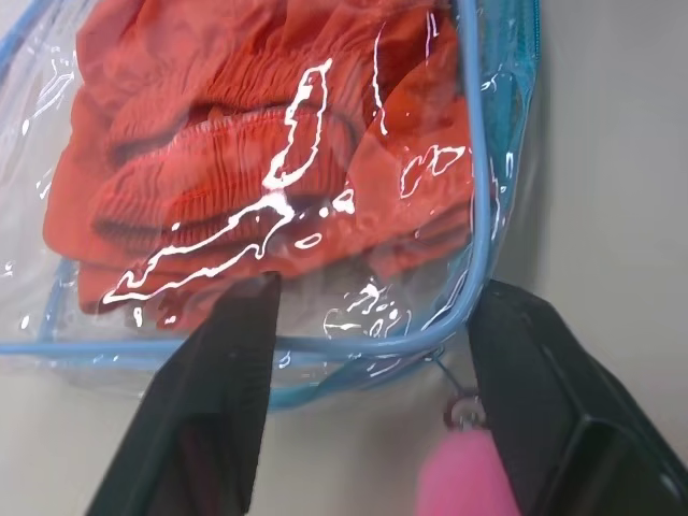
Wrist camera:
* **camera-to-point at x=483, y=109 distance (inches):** 4.5
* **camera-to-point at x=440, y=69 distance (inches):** 4.7
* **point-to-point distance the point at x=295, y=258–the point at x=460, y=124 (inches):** 2.3
